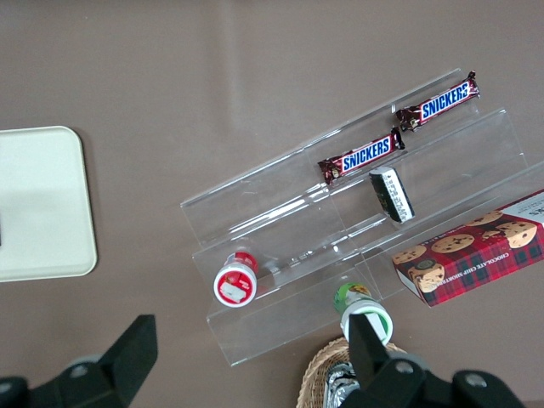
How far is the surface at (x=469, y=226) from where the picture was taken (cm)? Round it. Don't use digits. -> forty-five centimetres
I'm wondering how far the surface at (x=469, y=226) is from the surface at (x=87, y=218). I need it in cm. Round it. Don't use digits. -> fifty-eight centimetres
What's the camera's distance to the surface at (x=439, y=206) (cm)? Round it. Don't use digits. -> fifty-six centimetres
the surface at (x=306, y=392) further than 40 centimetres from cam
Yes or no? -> yes
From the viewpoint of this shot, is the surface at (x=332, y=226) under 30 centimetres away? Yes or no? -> no
